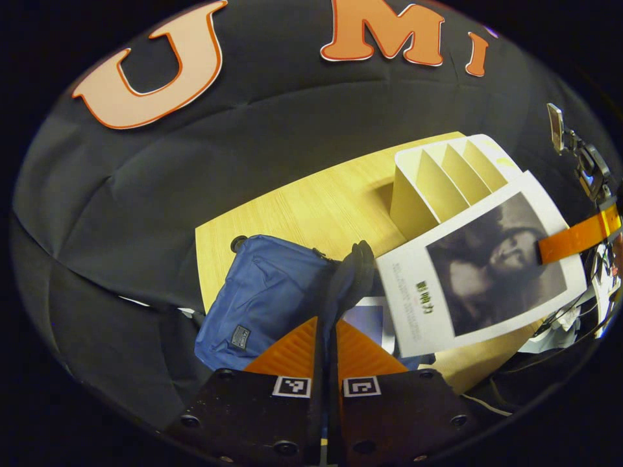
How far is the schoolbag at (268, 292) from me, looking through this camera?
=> roughly 34.7 centimeters
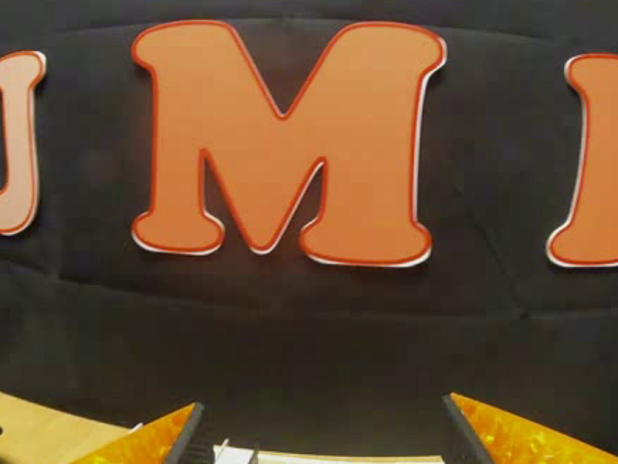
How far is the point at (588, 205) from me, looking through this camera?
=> roughly 46.4 centimeters
